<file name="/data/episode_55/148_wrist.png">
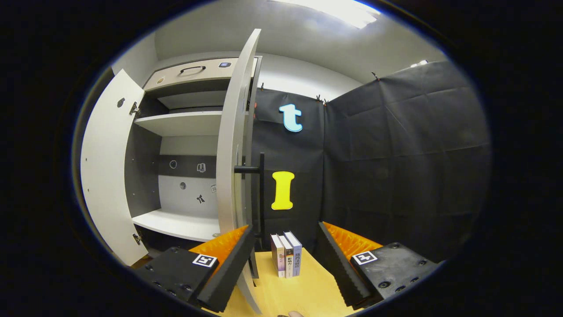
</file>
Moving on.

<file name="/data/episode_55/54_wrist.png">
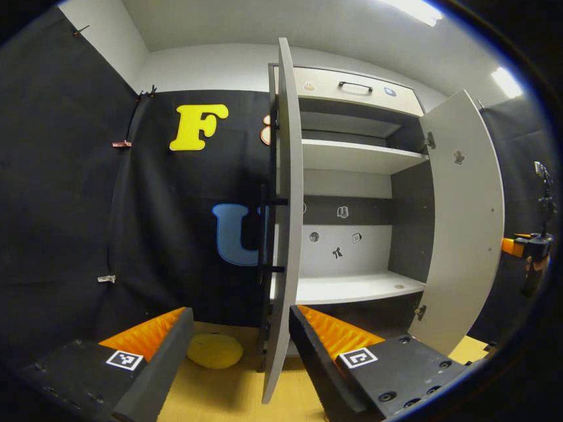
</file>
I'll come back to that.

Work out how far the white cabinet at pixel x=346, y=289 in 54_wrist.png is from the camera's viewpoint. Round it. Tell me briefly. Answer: Depth: 23 in.
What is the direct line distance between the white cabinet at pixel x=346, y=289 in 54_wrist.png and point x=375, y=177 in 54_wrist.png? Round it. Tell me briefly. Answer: I'd say 20 in.
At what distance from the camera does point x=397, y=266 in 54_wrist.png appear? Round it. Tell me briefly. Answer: Roughly 29 in from the viewpoint.
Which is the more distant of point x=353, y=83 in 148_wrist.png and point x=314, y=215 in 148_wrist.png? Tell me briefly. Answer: Point x=353, y=83 in 148_wrist.png is farther.
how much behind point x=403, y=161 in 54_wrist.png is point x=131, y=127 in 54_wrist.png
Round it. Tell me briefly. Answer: 6 in farther.
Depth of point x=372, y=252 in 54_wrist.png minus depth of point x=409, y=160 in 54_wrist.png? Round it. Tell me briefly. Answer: Point x=372, y=252 in 54_wrist.png is 8 in farther back.
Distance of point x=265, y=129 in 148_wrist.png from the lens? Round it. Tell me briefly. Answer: That's 39 in.
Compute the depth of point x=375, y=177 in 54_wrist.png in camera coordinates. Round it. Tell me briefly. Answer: Looks like 32 in.
